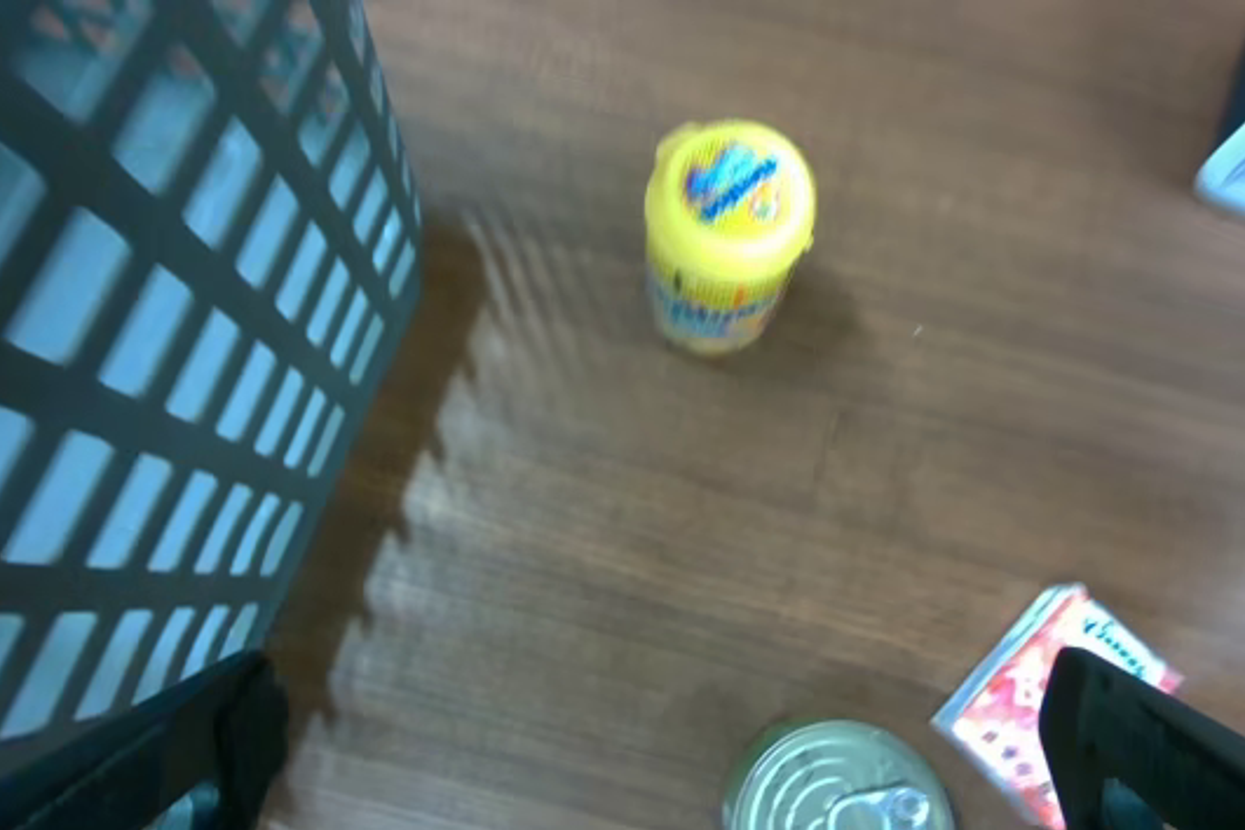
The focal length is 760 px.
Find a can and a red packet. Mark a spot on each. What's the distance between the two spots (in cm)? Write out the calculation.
Can: pixel (728, 202), depth ≈ 24.5 cm
Red packet: pixel (988, 716), depth ≈ 26.9 cm
Gap in the image plane ≈ 20.0 cm
Depth gap = 26.9 − 24.5 = 2.4 cm
Straight-line distance = √(gap in the image plane² + depth gap²) = √(20.0² + 2.4²) = 20.1 cm
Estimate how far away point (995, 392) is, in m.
0.33
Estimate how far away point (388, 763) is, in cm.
28.7
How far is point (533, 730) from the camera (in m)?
0.29
